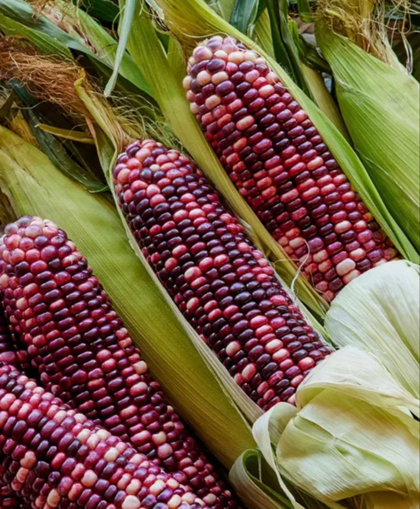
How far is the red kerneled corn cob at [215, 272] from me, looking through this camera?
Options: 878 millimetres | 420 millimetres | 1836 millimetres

420 millimetres

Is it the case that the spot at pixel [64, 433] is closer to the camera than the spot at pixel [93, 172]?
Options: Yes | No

Yes

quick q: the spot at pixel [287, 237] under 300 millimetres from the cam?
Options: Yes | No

No

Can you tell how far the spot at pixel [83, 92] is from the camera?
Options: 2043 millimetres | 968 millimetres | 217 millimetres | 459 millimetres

459 millimetres

